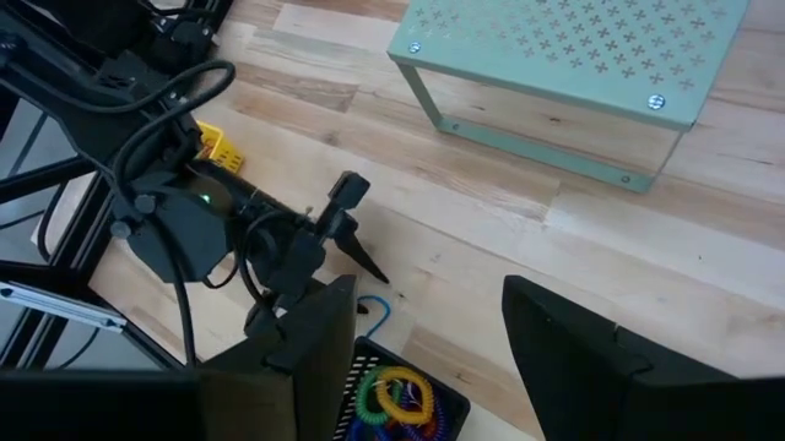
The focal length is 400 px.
Please report the left/right offset of the large pale green perforated box at (617, 56) from the gripper. A rough figure will do. Right: 13 cm
What's the straight-line gap from fingertip to the black basket at (372, 355)? A rough figure will do. 29 cm
Depth estimate for the large pale green perforated box at (617, 56), please. A rough figure will do. 25 cm
